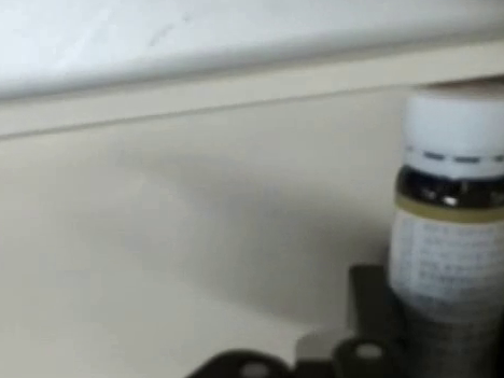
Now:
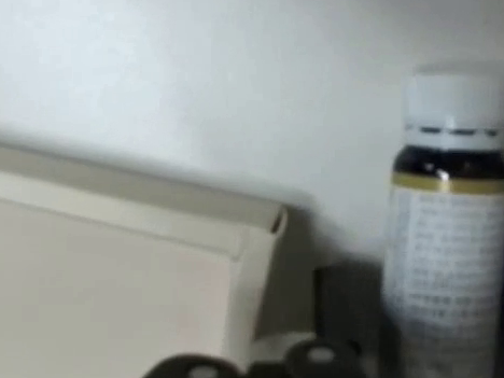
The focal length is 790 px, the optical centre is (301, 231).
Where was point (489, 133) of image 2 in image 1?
moved
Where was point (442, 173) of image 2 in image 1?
moved
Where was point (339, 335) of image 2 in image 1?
on the gripper
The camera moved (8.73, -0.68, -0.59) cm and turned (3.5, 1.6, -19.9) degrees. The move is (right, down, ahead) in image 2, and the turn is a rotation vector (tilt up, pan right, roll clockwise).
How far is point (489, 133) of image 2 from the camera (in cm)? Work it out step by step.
Same point in image 1: it moved, so can't triangulate
Depth ≈ 15.1 cm
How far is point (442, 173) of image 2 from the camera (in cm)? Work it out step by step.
Same point in image 1: it moved, so can't triangulate
Depth ≈ 14.9 cm
